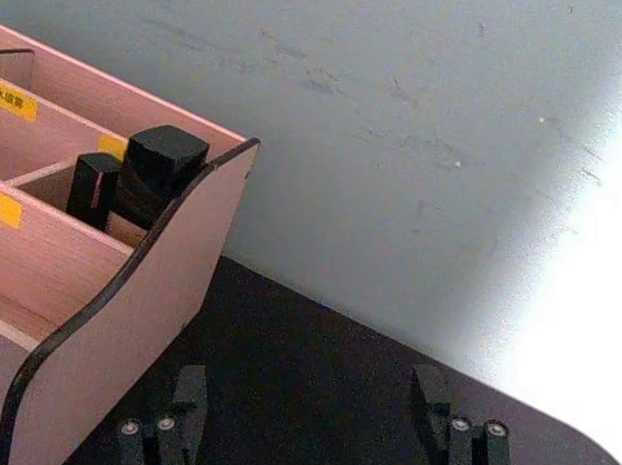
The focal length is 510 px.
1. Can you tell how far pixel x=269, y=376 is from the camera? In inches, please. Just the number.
13.5
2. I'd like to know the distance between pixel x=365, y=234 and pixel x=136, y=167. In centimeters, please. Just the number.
23.4
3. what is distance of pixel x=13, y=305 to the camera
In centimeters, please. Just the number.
24.9
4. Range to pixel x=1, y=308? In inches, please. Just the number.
9.7
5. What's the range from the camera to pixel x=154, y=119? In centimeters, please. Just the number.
31.8
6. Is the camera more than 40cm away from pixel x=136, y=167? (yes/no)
no
